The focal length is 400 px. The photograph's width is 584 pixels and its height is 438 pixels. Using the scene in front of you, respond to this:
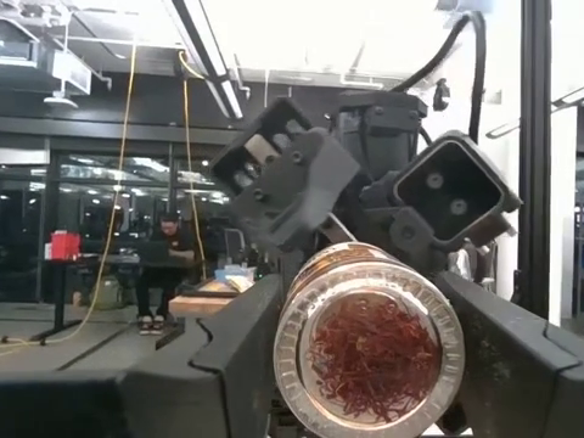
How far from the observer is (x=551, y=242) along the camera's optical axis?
564 mm

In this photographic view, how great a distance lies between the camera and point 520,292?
1.819 ft

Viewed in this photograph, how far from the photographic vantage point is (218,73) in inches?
121.44

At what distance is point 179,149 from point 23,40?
66.05 inches

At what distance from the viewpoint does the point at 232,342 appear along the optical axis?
68 mm

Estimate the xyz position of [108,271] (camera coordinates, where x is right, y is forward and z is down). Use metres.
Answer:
(-1.923, 4.339, 0.562)

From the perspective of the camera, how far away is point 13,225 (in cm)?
466.2

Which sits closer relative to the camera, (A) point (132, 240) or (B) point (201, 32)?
(B) point (201, 32)

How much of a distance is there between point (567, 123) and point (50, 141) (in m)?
5.74

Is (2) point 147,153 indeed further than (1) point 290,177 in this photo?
Yes

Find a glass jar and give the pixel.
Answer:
(369, 347)

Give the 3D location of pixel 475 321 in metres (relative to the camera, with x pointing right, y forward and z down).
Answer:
(0.039, 0.080, 0.022)

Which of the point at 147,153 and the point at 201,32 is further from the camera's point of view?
the point at 147,153

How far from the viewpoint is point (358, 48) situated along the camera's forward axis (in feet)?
12.33

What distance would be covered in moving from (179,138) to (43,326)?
2447mm

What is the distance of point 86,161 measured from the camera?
465.5 cm

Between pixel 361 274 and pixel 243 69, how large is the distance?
4544 millimetres

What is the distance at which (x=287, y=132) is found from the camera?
8.00 inches
